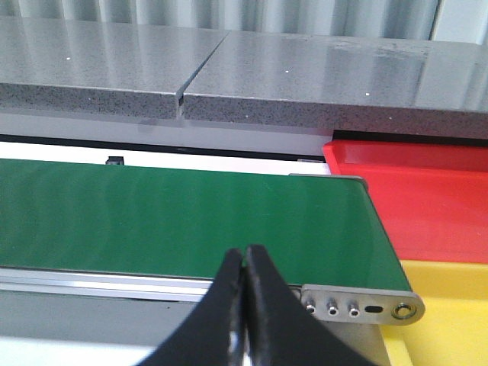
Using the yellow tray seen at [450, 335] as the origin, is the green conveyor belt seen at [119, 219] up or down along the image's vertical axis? Up.
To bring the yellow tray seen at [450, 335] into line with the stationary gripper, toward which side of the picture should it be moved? Left.
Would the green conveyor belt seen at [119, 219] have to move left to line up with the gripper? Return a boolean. False
